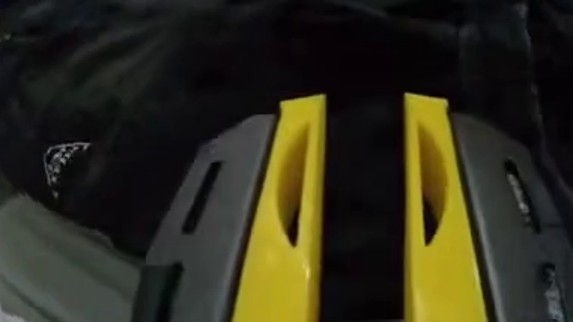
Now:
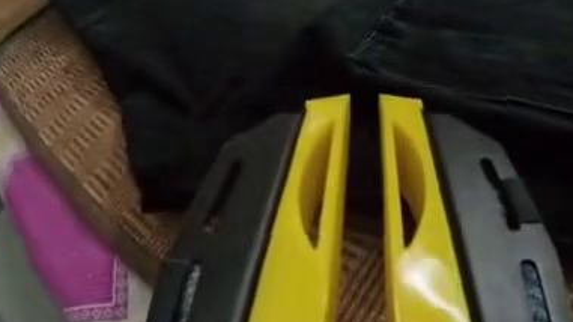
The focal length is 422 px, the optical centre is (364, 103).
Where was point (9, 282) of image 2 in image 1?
[15, 253]
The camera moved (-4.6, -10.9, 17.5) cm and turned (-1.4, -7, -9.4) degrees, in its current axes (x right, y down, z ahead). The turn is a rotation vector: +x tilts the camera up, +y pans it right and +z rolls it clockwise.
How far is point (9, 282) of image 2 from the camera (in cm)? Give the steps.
In image 1: (15, 253)
Lens distortion: too large to triangulate
Estimated depth: about 44.1 cm
